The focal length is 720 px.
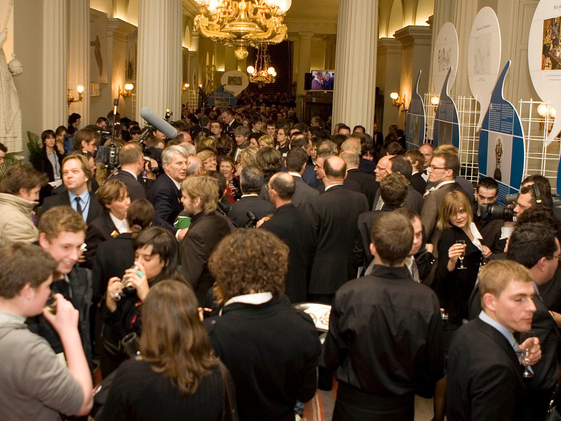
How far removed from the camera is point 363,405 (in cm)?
331

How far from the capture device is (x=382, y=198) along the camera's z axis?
5.44 metres

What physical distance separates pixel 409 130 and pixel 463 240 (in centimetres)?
946

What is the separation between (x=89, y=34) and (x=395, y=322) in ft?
45.0

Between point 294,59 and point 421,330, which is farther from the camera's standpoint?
point 294,59

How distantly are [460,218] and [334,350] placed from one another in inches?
78.8

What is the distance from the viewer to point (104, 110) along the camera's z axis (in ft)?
62.2

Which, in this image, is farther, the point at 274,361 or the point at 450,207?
the point at 450,207

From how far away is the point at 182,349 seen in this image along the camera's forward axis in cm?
233

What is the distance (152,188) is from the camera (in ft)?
19.8

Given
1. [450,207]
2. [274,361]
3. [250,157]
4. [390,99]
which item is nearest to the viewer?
[274,361]

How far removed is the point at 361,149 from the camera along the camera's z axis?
31.7ft

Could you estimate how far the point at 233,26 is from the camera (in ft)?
33.9

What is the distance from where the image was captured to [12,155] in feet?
35.7

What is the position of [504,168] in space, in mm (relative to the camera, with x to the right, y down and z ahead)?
(2559, -476, 8316)

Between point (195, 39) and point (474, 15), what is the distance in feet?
73.0

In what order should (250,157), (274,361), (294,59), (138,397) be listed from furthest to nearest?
1. (294,59)
2. (250,157)
3. (274,361)
4. (138,397)

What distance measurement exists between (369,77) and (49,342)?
10.7 meters

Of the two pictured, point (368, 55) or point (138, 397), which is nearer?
point (138, 397)

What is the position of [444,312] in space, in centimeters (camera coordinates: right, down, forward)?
(113, 70, 498)

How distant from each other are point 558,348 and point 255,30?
8147mm

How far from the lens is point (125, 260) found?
12.7ft

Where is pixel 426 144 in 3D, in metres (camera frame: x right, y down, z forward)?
(1.95, -0.89, 9.74)
